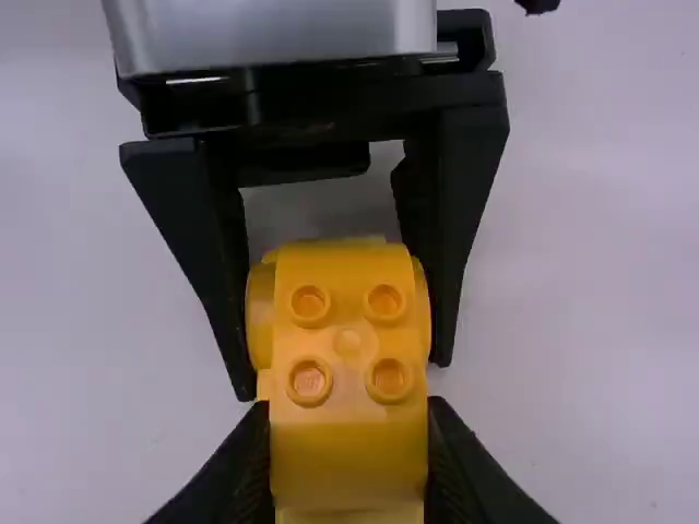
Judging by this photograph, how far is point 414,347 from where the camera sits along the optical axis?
0.091m

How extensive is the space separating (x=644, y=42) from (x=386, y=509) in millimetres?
266

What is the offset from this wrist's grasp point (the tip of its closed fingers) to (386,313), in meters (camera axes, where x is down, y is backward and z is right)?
(-0.024, -0.002, 0.007)

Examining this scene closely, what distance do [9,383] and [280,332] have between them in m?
0.118

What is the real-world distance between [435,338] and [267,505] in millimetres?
75

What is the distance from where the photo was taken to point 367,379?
8.6 centimetres

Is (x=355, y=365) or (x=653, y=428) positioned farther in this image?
(x=653, y=428)

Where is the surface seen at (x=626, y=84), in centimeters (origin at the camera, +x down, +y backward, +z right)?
(-9.1, -21.2, 13.8)

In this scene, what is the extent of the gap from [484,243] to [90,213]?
163mm

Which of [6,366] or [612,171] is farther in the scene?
[612,171]

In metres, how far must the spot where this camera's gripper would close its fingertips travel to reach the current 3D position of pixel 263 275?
0.047

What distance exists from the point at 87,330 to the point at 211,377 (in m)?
0.051

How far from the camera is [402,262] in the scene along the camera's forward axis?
0.103 m

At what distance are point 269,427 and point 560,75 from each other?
0.221 m

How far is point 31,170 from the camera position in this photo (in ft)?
0.615

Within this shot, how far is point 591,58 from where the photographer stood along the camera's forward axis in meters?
0.221

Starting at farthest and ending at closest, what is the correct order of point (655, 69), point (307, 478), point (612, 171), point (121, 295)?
point (655, 69) → point (612, 171) → point (121, 295) → point (307, 478)

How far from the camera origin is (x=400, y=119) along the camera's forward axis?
0.114m

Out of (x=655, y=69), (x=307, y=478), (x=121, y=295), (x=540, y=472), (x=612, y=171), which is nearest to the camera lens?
(x=307, y=478)

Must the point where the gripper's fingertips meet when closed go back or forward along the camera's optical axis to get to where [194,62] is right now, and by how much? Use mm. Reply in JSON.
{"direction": "back", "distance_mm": 38}

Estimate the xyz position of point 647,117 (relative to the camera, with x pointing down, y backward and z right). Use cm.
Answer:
(-7.1, -20.2, 14.1)

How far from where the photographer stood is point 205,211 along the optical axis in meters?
0.107

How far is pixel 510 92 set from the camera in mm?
209

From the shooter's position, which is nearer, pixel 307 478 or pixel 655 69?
pixel 307 478

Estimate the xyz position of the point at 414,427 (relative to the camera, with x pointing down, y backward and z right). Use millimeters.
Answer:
(31, -84, 12)

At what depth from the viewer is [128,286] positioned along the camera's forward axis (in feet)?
0.533

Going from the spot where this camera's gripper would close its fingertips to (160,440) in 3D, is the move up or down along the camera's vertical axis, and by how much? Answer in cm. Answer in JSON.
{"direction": "down", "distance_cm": 2.2}
